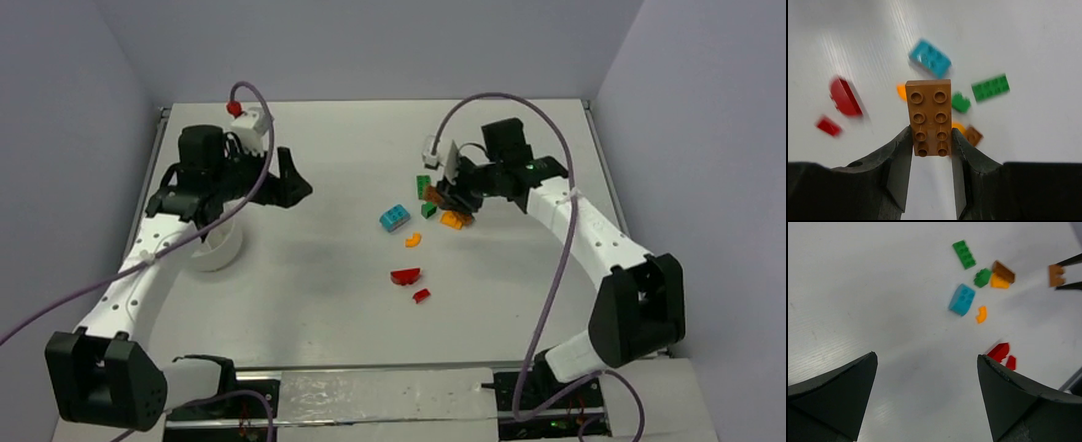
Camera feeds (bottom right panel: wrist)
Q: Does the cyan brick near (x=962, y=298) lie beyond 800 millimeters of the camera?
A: nope
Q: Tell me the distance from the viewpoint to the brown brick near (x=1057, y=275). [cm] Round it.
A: Looks like 28 centimeters.
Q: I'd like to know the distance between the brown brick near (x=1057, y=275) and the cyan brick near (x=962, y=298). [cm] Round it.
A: About 16 centimeters.
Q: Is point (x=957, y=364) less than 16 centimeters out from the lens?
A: nope
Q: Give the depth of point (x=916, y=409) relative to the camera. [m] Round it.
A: It's roughly 0.35 meters from the lens.
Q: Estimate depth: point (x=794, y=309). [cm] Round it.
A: Roughly 30 centimeters.
